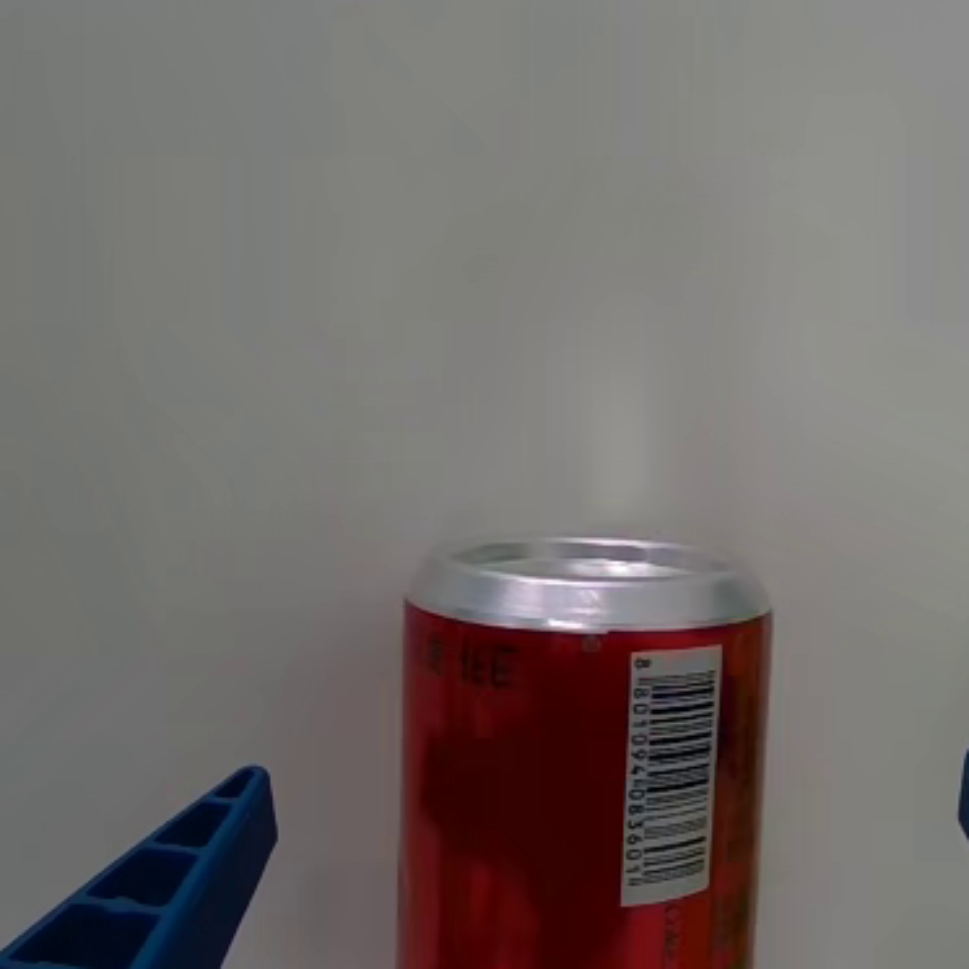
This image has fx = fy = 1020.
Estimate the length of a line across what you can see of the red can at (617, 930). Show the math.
True span ~ 4.9 cm
Edge pixels: (399, 925), (755, 934)
Span in the image = sqrt((755 - 399)**2 + (934 - 925)**2) = 356 px
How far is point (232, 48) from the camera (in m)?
0.156
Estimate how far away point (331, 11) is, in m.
0.159
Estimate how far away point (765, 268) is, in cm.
18.1
